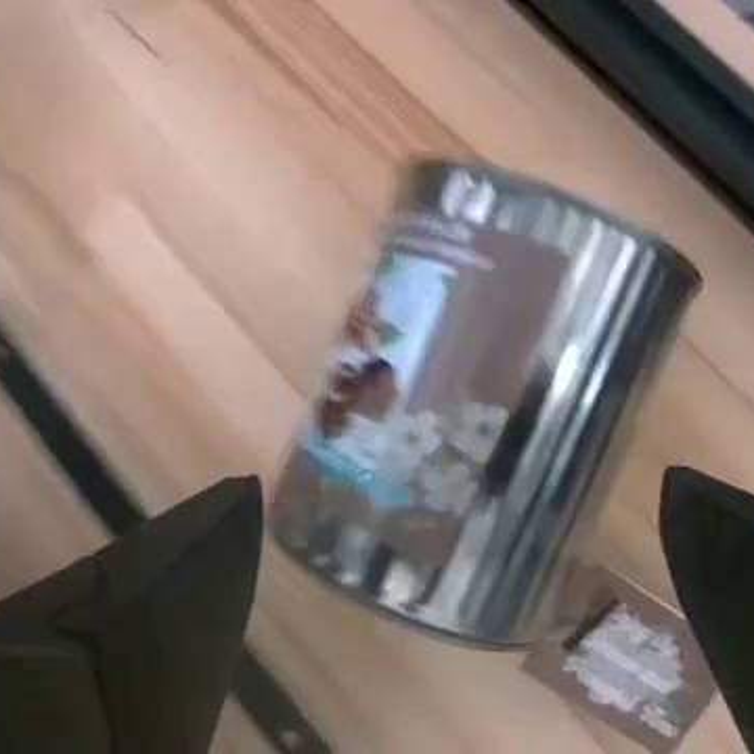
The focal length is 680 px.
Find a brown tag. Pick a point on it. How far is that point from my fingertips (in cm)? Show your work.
Where the fingertips would meet: pixel (467, 496), depth ≈ 10.9 cm
Brown tag: pixel (629, 671), depth ≈ 19.6 cm
Forward = object depth - fingertip depth = 19.6 - 10.9 = 8.7 cm
Right of the fingertips ≈ 5.5 cm
Down from the fingertips ≈ 6.6 cm
Distance = sqrt(forward^2 + right^2 + down^2) = sqrt(8.7^2 + 5.5^2 + 6.6^2) = 12.2 cm
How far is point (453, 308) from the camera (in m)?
0.118
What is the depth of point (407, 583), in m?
0.123
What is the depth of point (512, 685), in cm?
20.2
